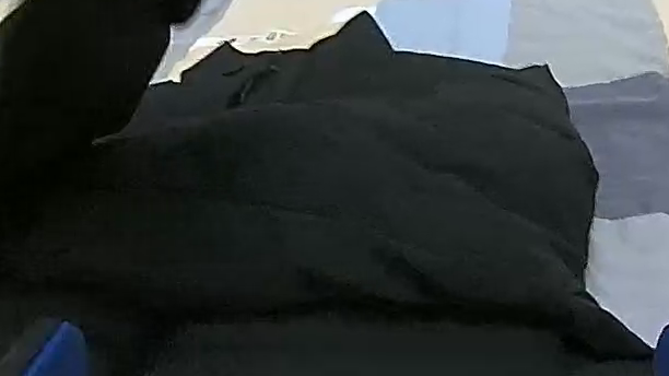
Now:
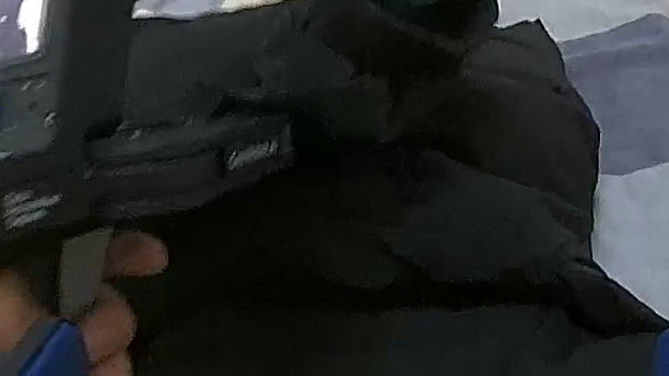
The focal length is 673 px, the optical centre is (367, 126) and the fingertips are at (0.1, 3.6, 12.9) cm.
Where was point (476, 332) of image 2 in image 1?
[481, 348]
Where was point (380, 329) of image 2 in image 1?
[390, 338]
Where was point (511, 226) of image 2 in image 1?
[514, 255]
